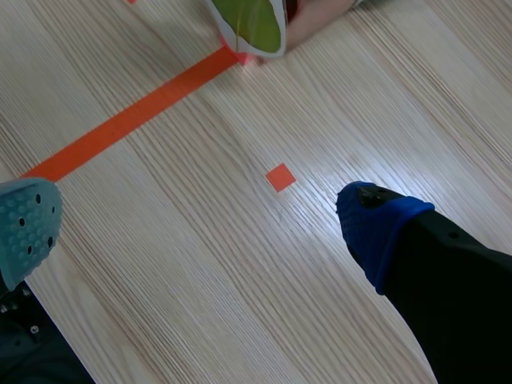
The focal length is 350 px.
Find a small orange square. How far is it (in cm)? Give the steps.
Location: (281, 177)
Endpoints: (271, 184), (289, 171)
Size in the image = √((289 - 271)² + (184 - 171)²) = 22 px
True size ≈ 2.0 cm
Distance = focal length × true size / size in the image = 350 × 2.0 / 22 = 31.8 cm
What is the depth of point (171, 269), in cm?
27.9
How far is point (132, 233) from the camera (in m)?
0.281
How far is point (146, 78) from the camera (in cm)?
30.9
